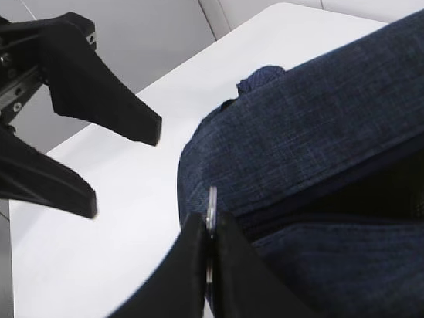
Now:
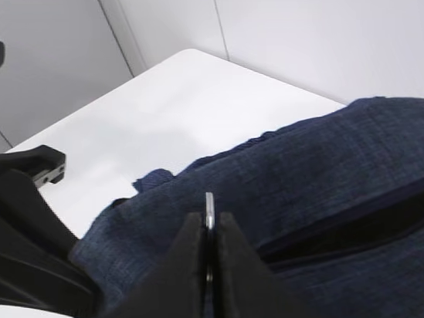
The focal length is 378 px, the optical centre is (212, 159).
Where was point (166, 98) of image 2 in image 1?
[254, 53]
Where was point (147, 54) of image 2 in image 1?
[231, 15]
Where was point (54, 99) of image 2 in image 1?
[143, 66]
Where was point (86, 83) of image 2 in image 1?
[173, 50]
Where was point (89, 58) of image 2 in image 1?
[175, 23]
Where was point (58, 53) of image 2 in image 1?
[146, 20]
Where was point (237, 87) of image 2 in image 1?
[333, 35]
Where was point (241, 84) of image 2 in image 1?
[337, 32]
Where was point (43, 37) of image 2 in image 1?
[133, 4]
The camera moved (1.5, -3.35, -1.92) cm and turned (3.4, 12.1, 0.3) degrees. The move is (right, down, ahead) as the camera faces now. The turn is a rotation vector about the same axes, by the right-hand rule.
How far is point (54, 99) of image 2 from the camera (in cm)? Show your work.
Same point in image 1: (143, 66)
Lens distortion: small
With the camera's turn undone = (143, 66) rotated by (-3.4, -12.1, -0.3) degrees = (57, 85)
Parallax in y = 85 - 99 = -14 px
Pixels from centre = 85 - 159 = -74 px
Depth = (focal length * move down - pixels from centre * move ahead) / parallax = (378 * (-3.35) - (-74) * (-1.92)) / (-14) = (-1266.3 - 142.08) / (-14) = -1408.38 / (-14) = 100.6 cm
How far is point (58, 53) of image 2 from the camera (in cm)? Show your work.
Same point in image 1: (146, 20)
Lens distortion: small
With the camera's turn undone = (146, 20) rotated by (-3.4, -12.1, -0.3) degrees = (61, 38)
Parallax in y = 38 - 53 = -15 px
Pixels from centre = 38 - 159 = -121 px
Depth = (focal length * move down - pixels from centre * move ahead) / parallax = (378 * (-3.35) - (-121) * (-1.92)) / (-15) = (-1266.3 - 232.32) / (-15) = -1498.62 / (-15) = 99.9 cm
